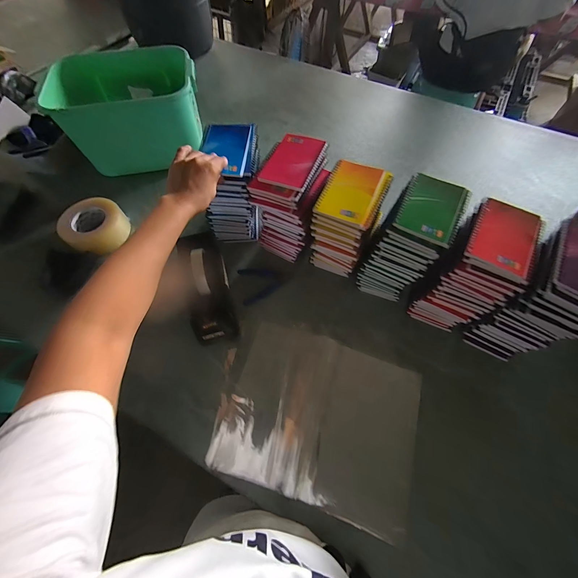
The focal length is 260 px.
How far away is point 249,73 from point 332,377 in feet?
3.788

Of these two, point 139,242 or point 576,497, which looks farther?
point 576,497

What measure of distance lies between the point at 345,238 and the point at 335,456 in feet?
1.225

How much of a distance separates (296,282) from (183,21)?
109.0 cm

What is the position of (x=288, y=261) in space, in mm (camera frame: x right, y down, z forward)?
(0, -62, 593)

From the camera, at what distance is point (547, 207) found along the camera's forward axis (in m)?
0.660

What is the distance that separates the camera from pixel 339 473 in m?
0.437

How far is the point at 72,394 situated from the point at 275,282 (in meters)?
0.407

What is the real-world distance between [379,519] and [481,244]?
44.6 centimetres

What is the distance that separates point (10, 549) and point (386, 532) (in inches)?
18.08

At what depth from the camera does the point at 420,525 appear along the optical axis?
15.68 inches

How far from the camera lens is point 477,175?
2.441 ft

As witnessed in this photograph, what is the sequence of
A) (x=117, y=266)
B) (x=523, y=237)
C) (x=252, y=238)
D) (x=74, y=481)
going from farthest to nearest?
(x=252, y=238) > (x=523, y=237) > (x=117, y=266) > (x=74, y=481)

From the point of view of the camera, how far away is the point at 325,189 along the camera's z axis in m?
0.437

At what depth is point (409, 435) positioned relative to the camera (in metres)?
0.447

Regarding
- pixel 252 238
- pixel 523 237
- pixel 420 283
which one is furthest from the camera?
pixel 252 238

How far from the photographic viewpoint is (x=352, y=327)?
0.530 m

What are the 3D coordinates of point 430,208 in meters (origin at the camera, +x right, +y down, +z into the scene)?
(0.224, -0.128, 0.417)

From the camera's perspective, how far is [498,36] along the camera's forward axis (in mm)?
1218

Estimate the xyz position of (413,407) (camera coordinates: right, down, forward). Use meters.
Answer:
(0.218, 0.207, 0.460)

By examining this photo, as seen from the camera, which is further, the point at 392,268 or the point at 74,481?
the point at 392,268

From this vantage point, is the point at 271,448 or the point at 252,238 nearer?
the point at 271,448

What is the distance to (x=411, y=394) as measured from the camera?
0.467 metres
